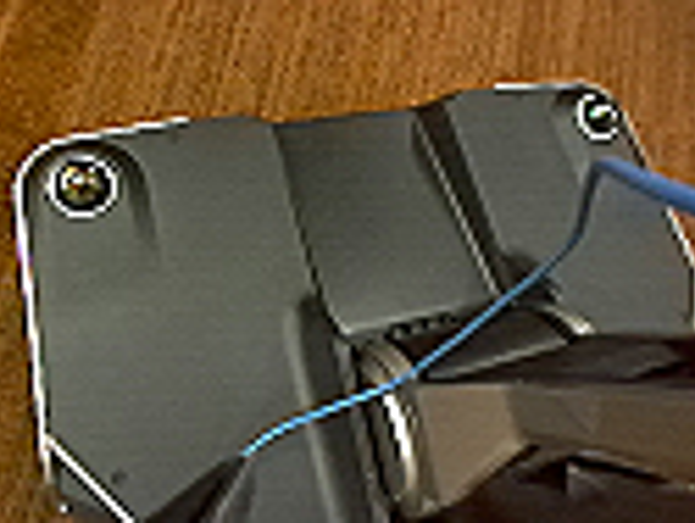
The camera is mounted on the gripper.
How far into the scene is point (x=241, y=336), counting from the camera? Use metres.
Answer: approx. 0.412 metres
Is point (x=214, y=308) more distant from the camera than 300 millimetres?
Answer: yep
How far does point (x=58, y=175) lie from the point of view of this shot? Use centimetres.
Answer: approx. 41.1 centimetres
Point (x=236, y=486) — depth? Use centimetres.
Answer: approx. 11.0 centimetres
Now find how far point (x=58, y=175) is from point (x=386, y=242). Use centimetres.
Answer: approx. 30.3 centimetres
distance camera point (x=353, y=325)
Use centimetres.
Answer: approx. 48.0 centimetres
